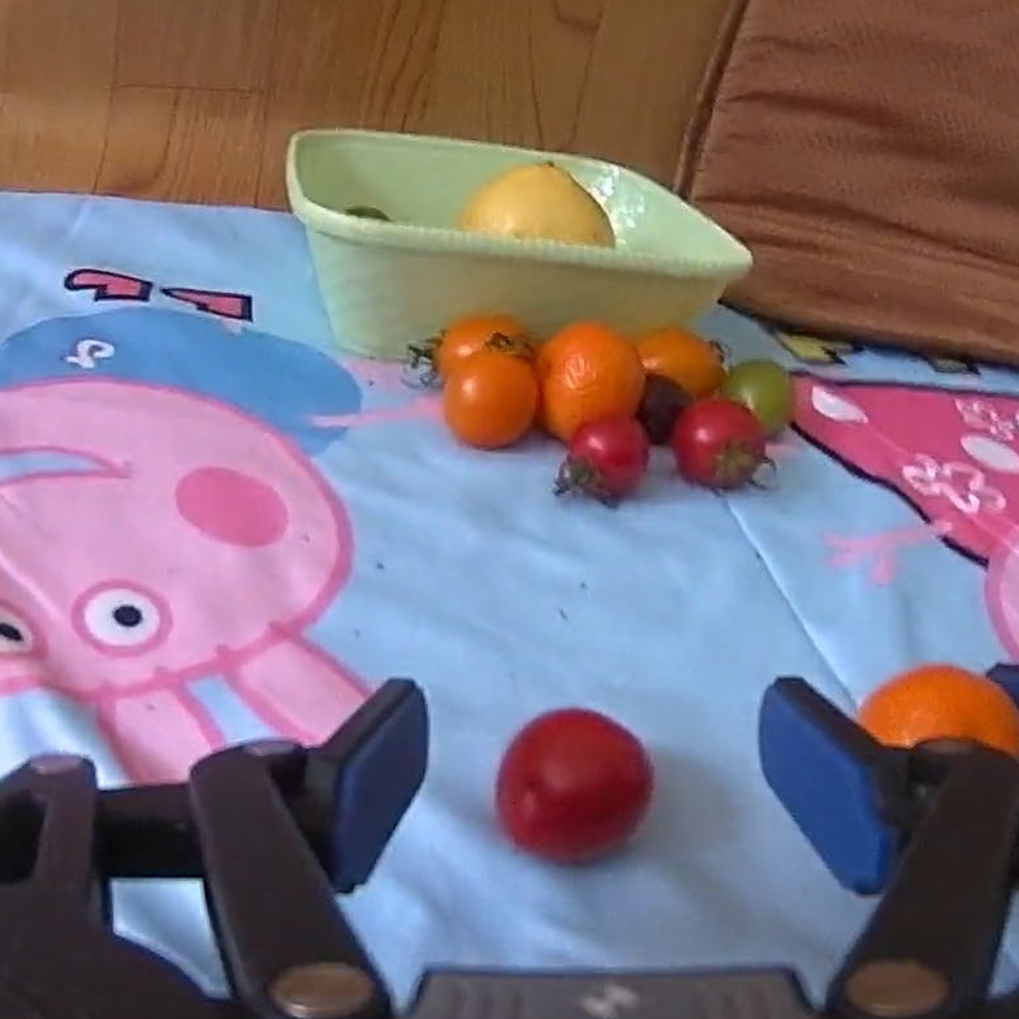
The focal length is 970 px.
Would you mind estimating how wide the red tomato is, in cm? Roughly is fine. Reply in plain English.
Something like 3 cm.

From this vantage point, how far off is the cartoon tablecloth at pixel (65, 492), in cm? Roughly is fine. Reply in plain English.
The cartoon tablecloth sits about 23 cm away.

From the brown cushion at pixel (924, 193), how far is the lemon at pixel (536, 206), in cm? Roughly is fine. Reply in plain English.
Looks like 34 cm.

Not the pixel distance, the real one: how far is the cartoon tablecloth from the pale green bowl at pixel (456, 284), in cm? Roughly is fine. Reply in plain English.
It comes to 14 cm.

